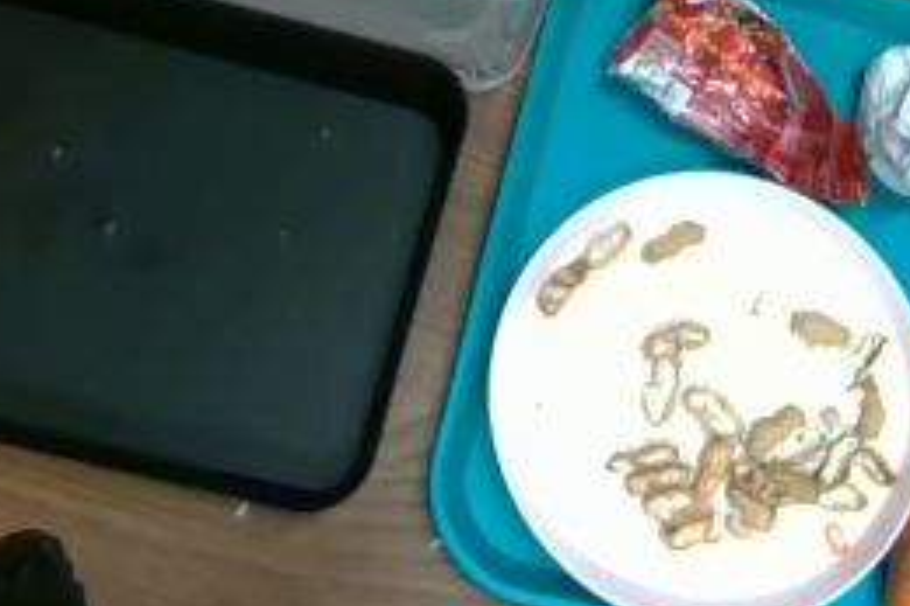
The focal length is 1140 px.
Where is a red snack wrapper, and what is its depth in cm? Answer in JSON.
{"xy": [705, 54], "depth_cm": 50.9}
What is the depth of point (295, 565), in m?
0.44
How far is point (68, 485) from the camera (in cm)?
43.4
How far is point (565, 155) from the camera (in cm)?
50.4
